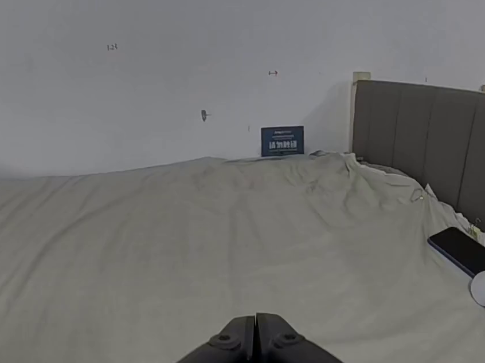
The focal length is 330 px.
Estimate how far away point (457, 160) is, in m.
0.670
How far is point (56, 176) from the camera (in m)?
1.076
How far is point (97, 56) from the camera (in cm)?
106.1
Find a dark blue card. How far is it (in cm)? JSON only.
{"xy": [280, 141], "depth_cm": 130.1}
